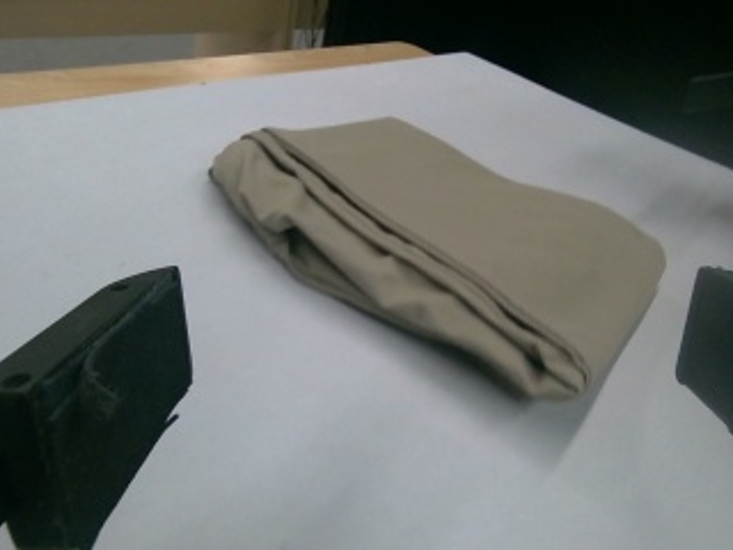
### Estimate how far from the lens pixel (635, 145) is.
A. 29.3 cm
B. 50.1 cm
B

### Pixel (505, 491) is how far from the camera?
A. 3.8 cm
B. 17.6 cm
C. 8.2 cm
B

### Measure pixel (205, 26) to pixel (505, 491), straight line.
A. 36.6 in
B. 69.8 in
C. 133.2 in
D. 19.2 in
B

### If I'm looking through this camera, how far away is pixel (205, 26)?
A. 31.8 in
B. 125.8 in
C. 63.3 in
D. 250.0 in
C

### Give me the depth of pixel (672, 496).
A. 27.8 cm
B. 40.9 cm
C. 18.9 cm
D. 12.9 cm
C

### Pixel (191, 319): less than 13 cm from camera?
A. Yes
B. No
B

